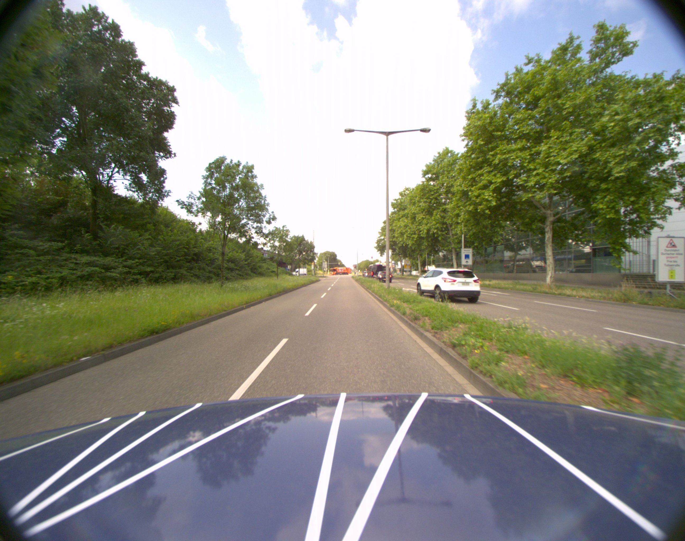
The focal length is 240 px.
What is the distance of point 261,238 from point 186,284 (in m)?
5.93

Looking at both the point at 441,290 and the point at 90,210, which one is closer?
the point at 441,290

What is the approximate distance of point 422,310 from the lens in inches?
327

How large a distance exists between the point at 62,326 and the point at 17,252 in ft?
28.3

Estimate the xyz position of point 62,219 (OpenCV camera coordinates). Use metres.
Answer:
(-14.34, -2.74, 12.27)

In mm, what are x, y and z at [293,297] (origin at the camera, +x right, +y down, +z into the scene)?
(-3380, 1617, 16215)

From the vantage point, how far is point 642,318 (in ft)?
29.0

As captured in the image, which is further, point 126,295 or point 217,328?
point 126,295

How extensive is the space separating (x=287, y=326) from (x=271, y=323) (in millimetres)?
767

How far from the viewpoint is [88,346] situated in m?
4.87

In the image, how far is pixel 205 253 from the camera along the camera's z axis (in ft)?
71.0

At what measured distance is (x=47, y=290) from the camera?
9181mm

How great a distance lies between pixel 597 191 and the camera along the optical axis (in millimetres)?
14493

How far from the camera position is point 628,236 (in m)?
12.5

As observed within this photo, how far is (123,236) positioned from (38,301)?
9.01m

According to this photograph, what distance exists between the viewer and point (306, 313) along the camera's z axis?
9661mm

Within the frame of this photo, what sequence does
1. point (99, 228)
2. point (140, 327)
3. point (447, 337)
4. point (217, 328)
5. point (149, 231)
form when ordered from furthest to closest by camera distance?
point (149, 231)
point (99, 228)
point (217, 328)
point (140, 327)
point (447, 337)

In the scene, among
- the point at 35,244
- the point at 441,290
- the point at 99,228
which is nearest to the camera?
the point at 441,290

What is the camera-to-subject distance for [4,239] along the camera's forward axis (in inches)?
393

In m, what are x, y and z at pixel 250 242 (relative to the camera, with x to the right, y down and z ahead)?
(-6.80, -2.21, 17.57)

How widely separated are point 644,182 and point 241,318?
1874 cm

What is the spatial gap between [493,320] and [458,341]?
4.12 m

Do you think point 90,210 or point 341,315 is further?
point 90,210
